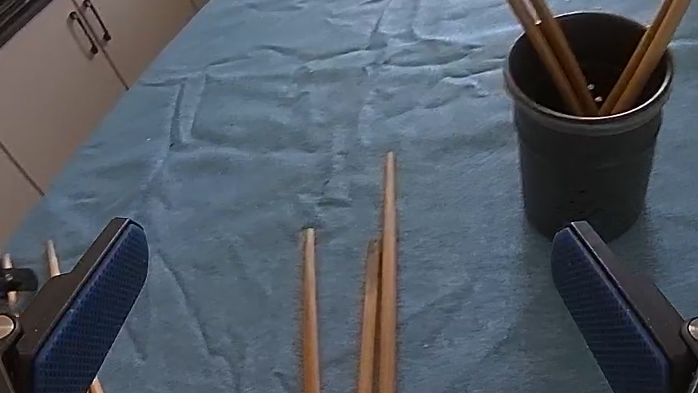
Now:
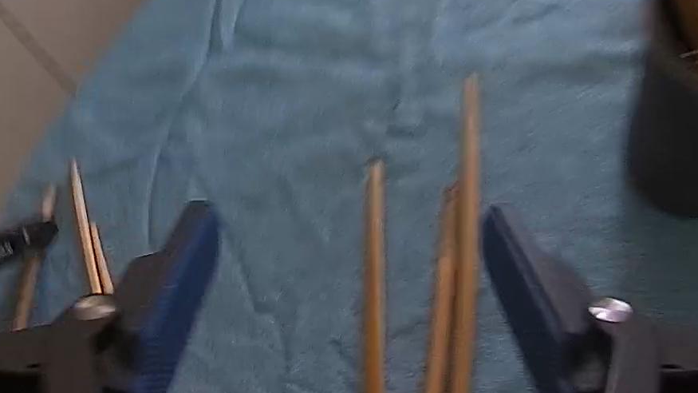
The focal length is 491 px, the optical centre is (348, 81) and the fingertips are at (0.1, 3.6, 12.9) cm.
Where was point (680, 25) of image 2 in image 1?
[551, 80]
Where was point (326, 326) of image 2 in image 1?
[270, 362]
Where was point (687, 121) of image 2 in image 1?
[565, 161]
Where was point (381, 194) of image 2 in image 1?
[314, 251]
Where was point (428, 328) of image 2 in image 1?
[357, 357]
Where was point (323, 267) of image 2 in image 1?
[266, 315]
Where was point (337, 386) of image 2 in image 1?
out of view
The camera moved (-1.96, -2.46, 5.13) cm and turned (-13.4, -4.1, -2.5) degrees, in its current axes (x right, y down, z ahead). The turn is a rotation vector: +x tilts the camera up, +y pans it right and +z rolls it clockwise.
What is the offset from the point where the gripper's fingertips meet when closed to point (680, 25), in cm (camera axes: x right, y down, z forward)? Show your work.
Match in image 1: (551, 80)
Lens distortion: too large to triangulate
Depth by eye ≈ 16.9 cm
Right of the camera ≈ 13.8 cm
Down from the camera ≈ -2.3 cm
From the fingertips = (right, down, depth) - fingertips = (13.8, -2.3, 16.9) - (0.1, 3.6, 12.9) = (13.7, -5.9, 4.0) cm
Between the fingers? no
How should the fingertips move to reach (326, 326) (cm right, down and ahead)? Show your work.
Match in image 1: (270, 362)
Lens distortion: too large to triangulate
Depth by eye ≈ 21.7 cm
Right of the camera ≈ -1.0 cm
Down from the camera ≈ 11.9 cm
From the fingertips = (right, down, depth) - fingertips = (-1.0, 11.9, 21.7) - (0.1, 3.6, 12.9) = (-1.1, 8.3, 8.8) cm
Between the fingers? no
